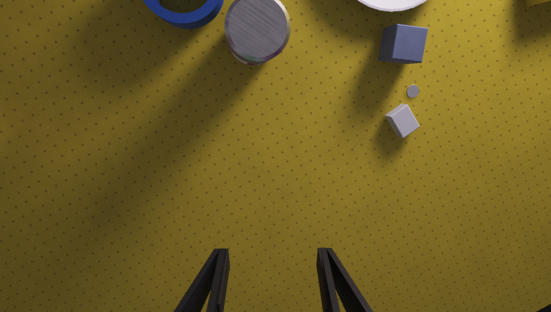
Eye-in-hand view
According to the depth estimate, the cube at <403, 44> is 43.5 centimeters from the camera.
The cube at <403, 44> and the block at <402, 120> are 10.5 centimeters apart.
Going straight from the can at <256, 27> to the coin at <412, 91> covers 26.8 centimeters.
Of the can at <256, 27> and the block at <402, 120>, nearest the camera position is the can.
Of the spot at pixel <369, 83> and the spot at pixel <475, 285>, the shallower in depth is the spot at pixel <369, 83>.
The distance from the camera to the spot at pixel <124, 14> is 43.2 centimeters.
